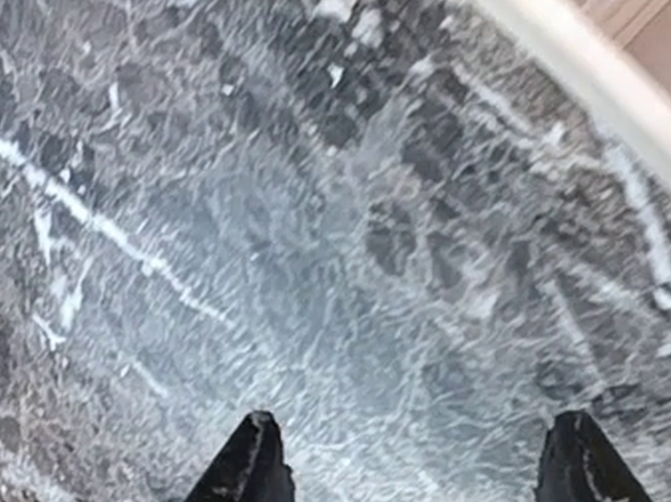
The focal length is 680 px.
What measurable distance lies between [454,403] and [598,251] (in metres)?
0.054

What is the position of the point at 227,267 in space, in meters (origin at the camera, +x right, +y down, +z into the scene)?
(-0.032, 0.005, 0.200)

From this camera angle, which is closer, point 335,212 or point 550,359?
point 550,359

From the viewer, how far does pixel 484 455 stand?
0.171 metres

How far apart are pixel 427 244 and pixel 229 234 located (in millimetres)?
60

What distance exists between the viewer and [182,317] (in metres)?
0.207

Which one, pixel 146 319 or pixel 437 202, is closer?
pixel 437 202

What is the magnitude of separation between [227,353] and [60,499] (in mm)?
101

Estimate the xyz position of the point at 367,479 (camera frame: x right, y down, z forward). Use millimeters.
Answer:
(8, 64, 184)

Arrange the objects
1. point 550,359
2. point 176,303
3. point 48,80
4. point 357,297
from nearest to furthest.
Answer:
point 550,359
point 357,297
point 176,303
point 48,80

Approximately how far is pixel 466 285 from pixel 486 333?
1.3 centimetres

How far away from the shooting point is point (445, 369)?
17.5cm

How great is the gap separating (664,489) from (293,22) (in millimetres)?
164

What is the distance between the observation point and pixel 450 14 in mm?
172

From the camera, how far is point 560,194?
162 millimetres

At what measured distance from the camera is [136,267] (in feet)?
0.703

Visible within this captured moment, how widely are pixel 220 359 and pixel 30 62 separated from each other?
0.442 ft

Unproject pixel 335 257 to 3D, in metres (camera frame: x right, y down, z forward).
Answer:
(0.000, 0.002, 0.186)

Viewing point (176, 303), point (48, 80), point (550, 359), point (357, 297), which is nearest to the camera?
point (550, 359)

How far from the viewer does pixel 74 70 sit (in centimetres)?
22.6

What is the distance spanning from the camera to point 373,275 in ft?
0.598

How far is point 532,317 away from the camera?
16.5 cm
